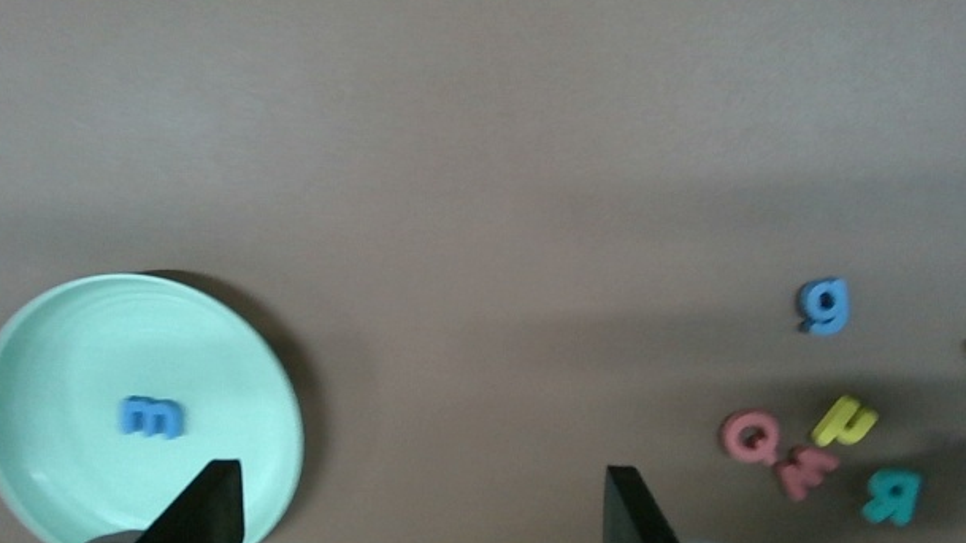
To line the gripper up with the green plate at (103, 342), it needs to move 21.7 centimeters to the left.
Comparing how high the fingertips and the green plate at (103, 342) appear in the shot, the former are lower.
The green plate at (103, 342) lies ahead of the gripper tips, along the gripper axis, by 22.2 centimeters.
